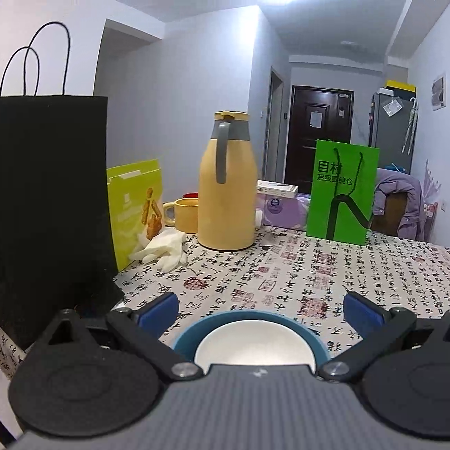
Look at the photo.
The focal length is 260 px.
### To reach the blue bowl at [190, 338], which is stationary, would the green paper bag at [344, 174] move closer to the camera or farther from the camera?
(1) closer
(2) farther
1

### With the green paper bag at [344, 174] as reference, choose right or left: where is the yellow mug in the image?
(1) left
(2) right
1

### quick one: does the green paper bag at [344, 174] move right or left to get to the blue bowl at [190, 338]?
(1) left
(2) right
1

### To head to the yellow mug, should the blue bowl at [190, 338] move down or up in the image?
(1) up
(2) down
1

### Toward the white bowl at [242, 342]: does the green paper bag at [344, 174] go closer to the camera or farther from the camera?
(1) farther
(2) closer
2

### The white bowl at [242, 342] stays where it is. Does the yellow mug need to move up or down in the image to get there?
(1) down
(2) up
1

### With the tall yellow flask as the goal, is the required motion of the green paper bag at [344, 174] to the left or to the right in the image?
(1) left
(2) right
1

